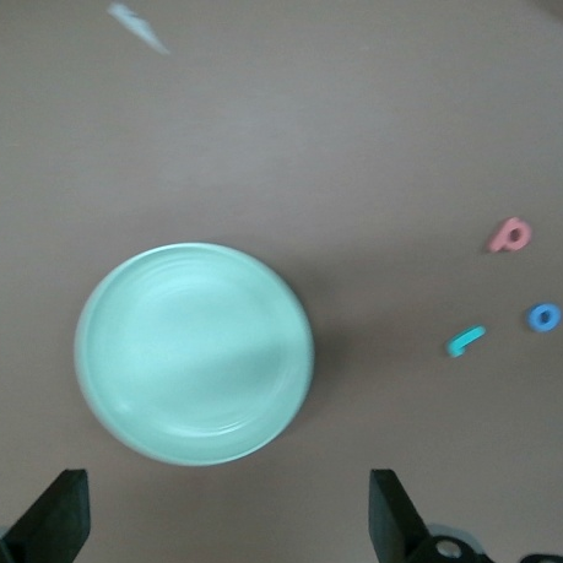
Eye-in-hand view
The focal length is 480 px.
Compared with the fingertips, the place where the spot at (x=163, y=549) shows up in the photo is lower.
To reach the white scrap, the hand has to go left.
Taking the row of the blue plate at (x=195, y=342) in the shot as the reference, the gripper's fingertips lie below it.
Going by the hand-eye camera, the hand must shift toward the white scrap up.
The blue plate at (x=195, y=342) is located 0.262 m from the end effector's fingertips.
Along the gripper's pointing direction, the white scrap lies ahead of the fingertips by 0.236 m.
